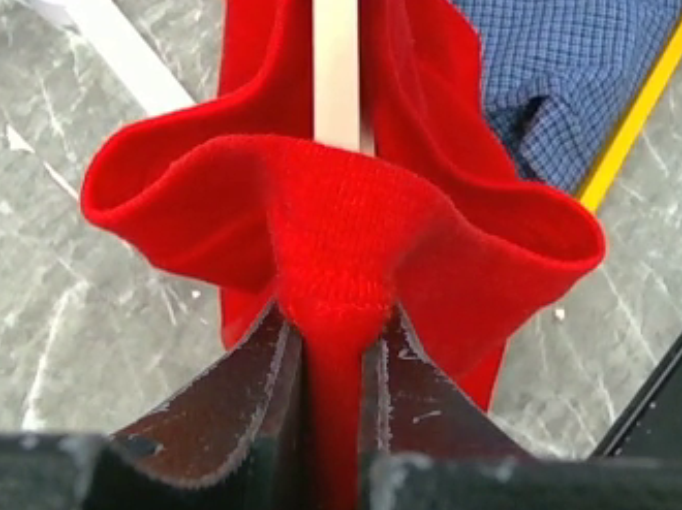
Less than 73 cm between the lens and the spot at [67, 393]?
yes
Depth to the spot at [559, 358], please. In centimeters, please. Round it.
roughly 54 cm
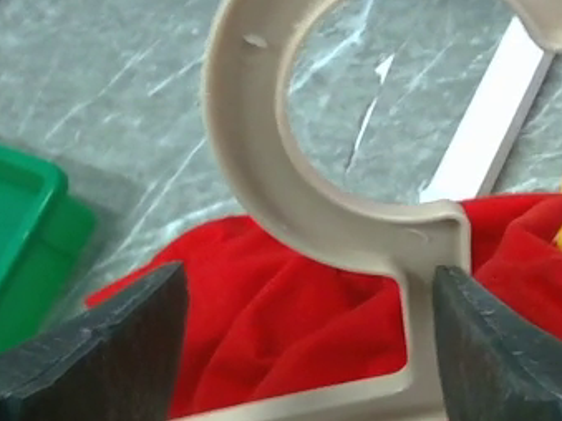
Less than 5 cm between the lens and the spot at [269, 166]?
no
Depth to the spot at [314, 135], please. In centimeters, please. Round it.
roughly 45 cm
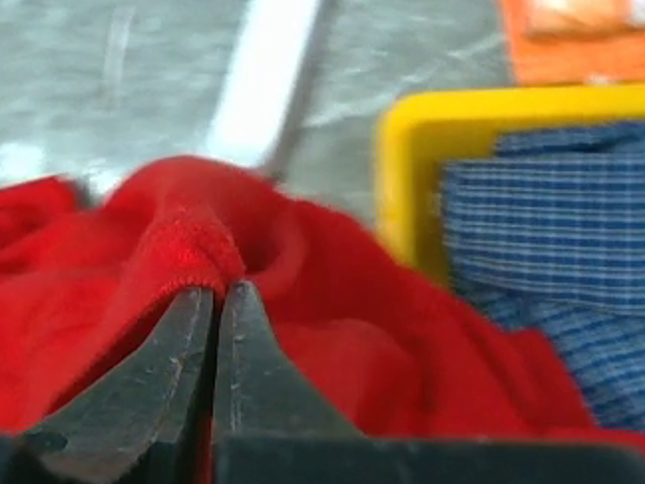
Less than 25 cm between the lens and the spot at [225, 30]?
no
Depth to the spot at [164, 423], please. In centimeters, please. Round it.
roughly 8 cm
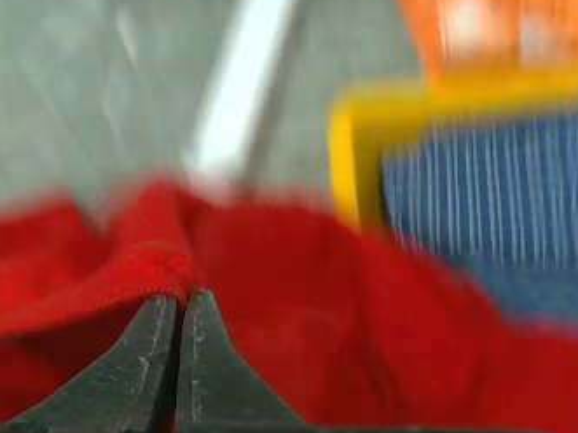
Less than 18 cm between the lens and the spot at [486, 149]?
no
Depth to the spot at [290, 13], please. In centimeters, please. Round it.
roughly 43 cm
